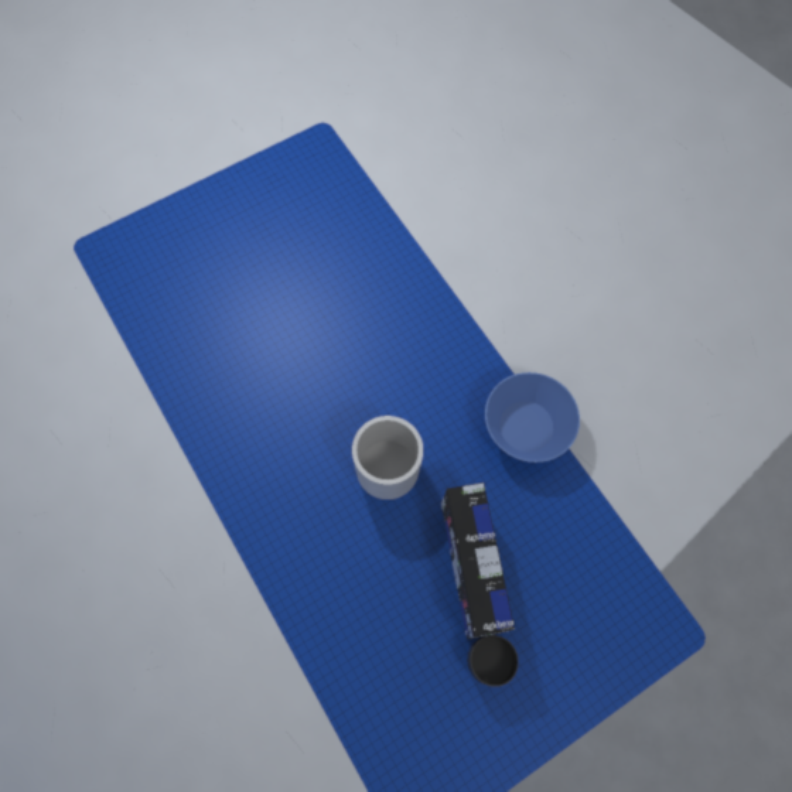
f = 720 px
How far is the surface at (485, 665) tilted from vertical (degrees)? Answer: 90
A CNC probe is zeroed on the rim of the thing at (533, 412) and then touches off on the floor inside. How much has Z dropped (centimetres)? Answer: 3.0
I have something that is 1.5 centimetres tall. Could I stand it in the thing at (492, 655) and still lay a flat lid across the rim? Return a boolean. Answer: True
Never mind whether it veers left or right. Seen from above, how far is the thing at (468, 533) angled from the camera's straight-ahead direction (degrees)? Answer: 11
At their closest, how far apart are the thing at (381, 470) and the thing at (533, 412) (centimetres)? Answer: 6.7
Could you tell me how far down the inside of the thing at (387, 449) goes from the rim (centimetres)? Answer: 6.0
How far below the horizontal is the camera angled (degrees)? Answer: 69
